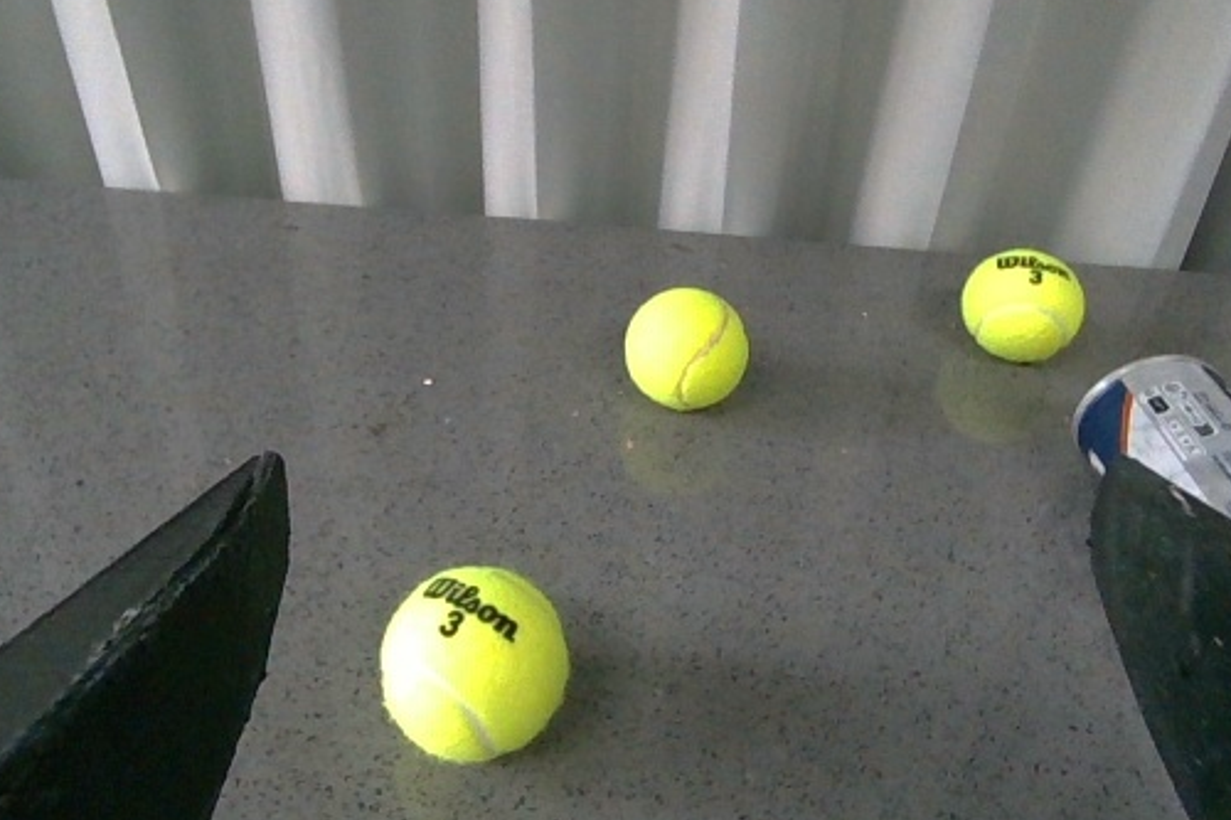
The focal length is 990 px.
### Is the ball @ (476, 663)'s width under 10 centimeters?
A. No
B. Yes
B. Yes

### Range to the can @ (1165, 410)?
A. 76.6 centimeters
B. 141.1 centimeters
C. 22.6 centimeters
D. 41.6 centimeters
D. 41.6 centimeters

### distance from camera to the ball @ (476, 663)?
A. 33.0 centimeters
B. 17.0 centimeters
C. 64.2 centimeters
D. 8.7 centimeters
A. 33.0 centimeters

